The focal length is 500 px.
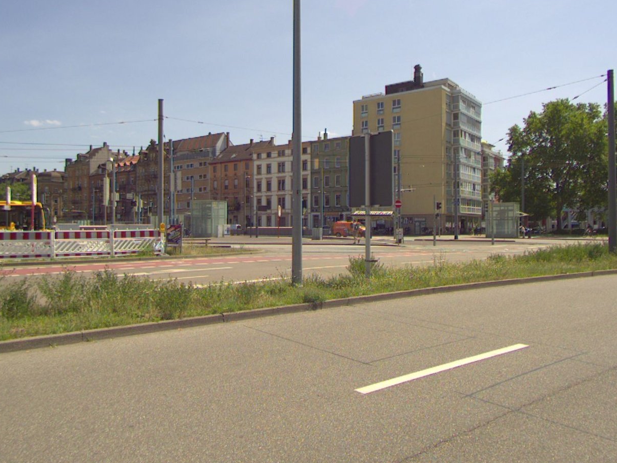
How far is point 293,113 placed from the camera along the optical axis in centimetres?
977

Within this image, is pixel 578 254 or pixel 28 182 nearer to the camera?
pixel 578 254

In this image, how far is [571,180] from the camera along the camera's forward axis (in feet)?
271

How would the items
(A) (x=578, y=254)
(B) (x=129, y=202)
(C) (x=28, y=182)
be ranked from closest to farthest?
1. (A) (x=578, y=254)
2. (C) (x=28, y=182)
3. (B) (x=129, y=202)

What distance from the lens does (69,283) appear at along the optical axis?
7.79m

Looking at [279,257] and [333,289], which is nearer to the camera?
[333,289]

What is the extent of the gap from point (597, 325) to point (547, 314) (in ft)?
2.57

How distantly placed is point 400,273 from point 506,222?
58.5 metres

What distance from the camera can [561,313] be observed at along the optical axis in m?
8.34

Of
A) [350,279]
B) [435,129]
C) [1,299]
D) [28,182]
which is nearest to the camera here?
[1,299]

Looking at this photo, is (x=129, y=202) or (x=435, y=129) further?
(x=435, y=129)

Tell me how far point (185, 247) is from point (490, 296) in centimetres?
1394

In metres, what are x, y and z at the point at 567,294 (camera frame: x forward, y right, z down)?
(10.54, 5.03, 1.17)

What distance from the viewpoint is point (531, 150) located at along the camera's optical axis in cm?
8140

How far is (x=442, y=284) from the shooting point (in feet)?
35.4

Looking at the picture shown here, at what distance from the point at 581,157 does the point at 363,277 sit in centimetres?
7656

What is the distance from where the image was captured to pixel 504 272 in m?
13.0

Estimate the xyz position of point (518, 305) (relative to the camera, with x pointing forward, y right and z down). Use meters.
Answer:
(8.96, 3.49, 1.19)

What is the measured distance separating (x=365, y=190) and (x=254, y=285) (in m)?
3.54

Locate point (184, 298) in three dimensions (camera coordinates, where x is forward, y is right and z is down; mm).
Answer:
(6789, -1723, 891)

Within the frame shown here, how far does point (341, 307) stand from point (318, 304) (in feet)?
1.23

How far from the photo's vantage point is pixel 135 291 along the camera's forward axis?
742 centimetres

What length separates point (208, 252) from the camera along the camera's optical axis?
20836 millimetres
